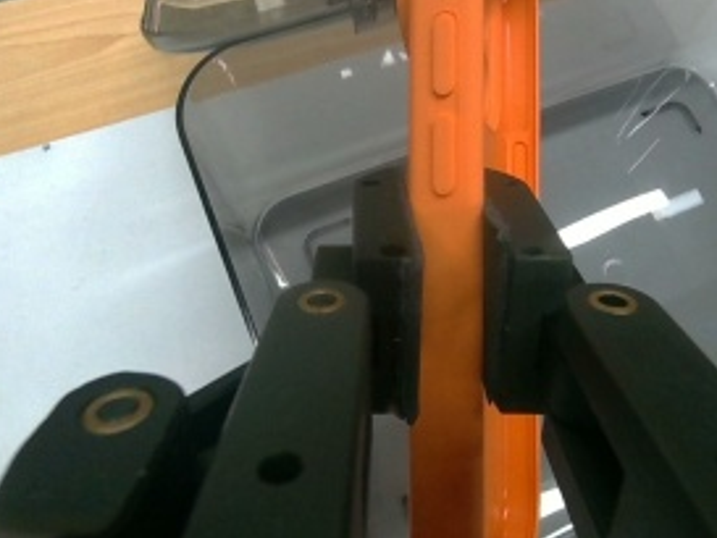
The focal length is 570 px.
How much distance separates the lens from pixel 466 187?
9.4 cm

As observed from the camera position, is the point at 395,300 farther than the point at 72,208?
No

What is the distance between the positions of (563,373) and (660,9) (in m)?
0.27

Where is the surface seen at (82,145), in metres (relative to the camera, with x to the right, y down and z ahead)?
(-0.116, -0.052, 0.247)

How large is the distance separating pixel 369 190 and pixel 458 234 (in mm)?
20

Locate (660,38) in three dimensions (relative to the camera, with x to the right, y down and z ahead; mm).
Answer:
(145, -111, 263)

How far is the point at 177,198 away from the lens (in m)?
0.24

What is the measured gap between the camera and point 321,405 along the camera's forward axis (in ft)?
0.20

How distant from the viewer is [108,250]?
0.769 feet

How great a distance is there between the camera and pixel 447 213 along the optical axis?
94 mm

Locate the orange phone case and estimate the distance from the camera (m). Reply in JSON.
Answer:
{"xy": [468, 150], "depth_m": 0.094}

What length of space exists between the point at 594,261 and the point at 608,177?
0.04 m

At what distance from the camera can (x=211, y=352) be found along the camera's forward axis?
0.22m

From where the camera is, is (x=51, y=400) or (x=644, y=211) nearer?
(x=51, y=400)

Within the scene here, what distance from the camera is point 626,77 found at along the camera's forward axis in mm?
257

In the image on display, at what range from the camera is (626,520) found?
60 mm

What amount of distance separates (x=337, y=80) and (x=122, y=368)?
0.15 metres

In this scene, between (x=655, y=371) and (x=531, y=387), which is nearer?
(x=655, y=371)
